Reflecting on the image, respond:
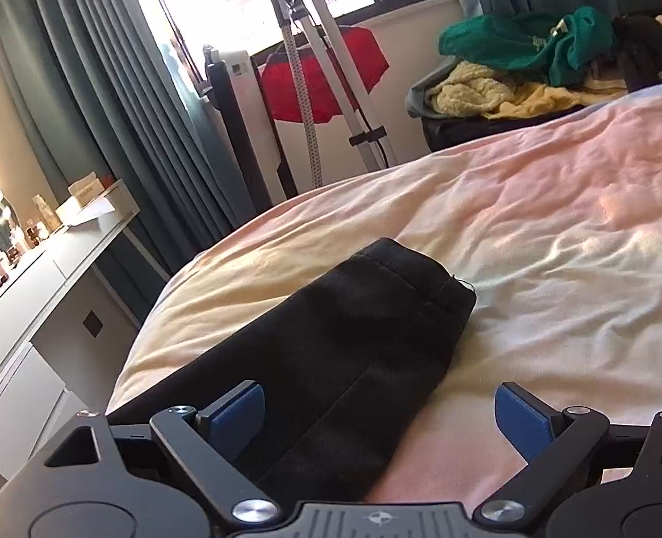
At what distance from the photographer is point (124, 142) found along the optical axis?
151.8 centimetres

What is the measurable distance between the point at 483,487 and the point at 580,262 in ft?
0.585

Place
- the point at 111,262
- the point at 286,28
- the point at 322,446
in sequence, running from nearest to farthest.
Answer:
the point at 322,446
the point at 286,28
the point at 111,262

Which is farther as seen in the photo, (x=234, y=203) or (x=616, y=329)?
(x=234, y=203)

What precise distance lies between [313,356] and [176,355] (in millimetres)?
187

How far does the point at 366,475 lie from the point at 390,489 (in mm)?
14

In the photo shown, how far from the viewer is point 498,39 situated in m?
1.132

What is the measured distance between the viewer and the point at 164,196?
1.640 m

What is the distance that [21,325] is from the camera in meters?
0.900

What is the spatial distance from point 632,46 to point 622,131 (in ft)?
2.884

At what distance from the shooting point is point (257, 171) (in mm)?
880

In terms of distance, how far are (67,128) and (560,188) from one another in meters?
1.824

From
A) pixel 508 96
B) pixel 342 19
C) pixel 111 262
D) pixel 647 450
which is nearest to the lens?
pixel 647 450

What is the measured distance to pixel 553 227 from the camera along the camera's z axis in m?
0.311

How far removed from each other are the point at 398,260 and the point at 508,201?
15.3cm

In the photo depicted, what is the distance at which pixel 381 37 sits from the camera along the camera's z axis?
1409mm

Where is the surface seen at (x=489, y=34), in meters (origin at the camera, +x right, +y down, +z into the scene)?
(0.482, -0.756, 1.139)

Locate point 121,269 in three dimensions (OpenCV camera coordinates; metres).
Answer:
(-0.945, -0.006, 1.745)

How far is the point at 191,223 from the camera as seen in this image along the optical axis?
1.679m

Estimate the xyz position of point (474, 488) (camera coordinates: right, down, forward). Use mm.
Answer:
(68, 107, 178)

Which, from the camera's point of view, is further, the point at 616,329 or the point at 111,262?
the point at 111,262

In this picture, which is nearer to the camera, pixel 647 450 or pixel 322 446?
pixel 647 450

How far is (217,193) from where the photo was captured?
160.4 cm
